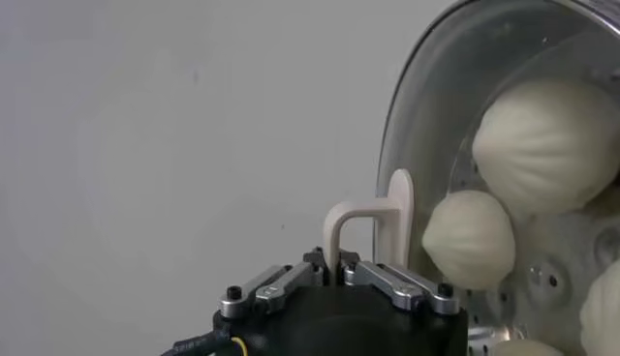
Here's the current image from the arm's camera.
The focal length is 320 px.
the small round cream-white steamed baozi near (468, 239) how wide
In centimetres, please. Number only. 6.4
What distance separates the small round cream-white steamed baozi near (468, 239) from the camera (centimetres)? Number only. 23.3
